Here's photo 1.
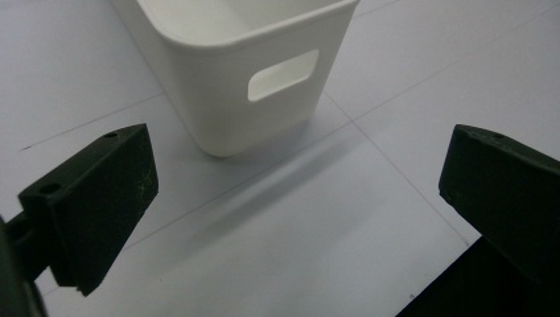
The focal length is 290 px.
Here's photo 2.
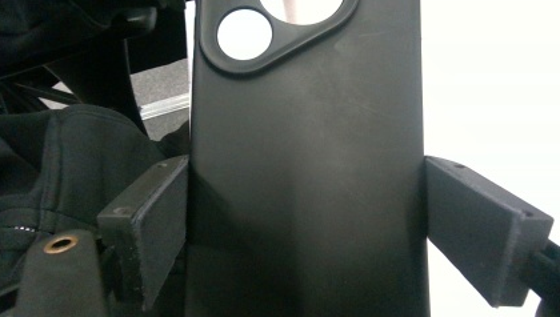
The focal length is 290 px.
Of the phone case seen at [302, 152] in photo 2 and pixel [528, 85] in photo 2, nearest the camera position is the phone case seen at [302, 152] in photo 2.
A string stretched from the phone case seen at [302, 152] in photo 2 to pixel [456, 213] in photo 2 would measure 0.04 m.
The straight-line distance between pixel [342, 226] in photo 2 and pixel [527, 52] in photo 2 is 0.33 m.
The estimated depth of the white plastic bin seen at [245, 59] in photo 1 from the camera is 0.11 m.
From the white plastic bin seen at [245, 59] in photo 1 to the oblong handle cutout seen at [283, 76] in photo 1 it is 0.11 m.
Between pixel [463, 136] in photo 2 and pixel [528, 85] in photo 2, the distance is 0.09 m.
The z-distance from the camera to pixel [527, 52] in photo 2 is 0.28 m.
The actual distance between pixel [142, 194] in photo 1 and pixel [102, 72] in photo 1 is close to 0.18 m.
